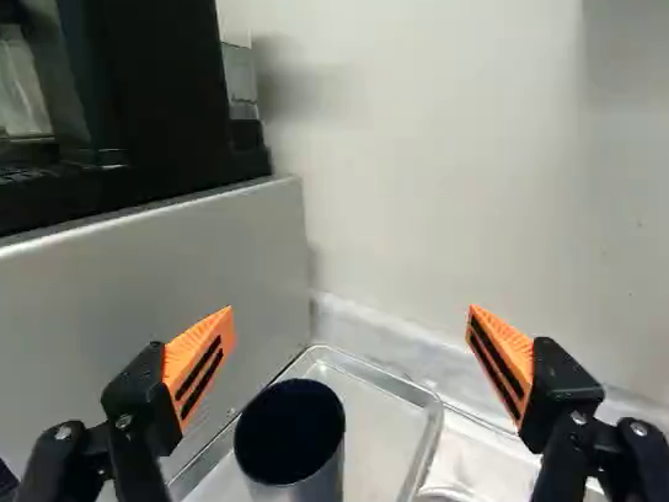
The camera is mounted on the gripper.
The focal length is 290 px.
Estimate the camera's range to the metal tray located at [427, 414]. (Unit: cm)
Approximately 41.1 cm.
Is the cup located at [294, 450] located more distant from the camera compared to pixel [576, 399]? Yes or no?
Yes.
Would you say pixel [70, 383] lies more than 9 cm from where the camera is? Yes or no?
Yes.
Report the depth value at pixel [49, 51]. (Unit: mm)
It's roughly 237 mm from the lens.
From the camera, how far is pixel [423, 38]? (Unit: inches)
Estimated at 12.8 in.
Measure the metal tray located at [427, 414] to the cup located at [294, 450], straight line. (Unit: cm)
My estimate is 21.0 cm.
